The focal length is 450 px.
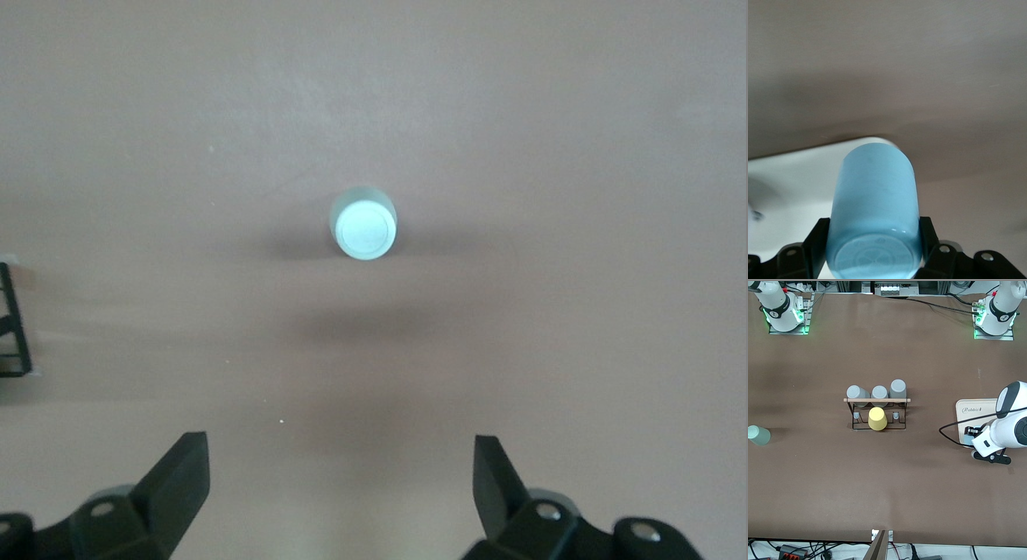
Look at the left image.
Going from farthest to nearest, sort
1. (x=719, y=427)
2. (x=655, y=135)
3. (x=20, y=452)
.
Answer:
(x=719, y=427), (x=20, y=452), (x=655, y=135)

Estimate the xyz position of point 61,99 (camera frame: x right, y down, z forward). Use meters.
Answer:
(-0.317, -0.183, 0.450)

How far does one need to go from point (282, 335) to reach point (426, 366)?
0.577ft

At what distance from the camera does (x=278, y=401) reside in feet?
1.785

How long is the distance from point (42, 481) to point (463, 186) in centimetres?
62.1

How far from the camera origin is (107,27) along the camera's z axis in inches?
17.21

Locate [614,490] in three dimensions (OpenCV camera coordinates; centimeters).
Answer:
(32.3, 28.2, 60.4)

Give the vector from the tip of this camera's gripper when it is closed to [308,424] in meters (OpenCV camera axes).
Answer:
(-0.071, 0.117, 0.391)

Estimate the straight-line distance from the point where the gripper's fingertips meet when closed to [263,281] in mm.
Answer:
368

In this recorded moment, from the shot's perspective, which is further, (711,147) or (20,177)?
(711,147)

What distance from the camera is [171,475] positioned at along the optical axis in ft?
0.402

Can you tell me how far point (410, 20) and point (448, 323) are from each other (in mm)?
327

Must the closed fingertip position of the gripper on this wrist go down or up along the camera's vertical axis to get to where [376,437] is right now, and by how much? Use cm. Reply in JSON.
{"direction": "down", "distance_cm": 13.6}

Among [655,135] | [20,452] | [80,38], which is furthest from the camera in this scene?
[20,452]

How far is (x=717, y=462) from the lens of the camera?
603 mm

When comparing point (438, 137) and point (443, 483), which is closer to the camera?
point (438, 137)

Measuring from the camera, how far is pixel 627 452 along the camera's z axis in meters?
0.591

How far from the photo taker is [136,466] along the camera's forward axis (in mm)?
554

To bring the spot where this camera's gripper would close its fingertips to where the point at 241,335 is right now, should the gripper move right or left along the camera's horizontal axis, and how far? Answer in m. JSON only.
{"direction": "left", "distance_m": 0.144}

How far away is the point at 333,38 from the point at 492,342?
1.238 feet

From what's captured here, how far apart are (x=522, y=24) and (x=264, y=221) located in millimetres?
337

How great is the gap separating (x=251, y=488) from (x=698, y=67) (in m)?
0.710

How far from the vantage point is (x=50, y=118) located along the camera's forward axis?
0.454 m

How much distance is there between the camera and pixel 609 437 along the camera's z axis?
0.584 metres

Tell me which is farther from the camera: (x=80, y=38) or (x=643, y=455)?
(x=643, y=455)

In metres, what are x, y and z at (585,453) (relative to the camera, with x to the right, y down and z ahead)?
(0.275, 0.227, 0.588)

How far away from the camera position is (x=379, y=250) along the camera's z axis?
426 mm
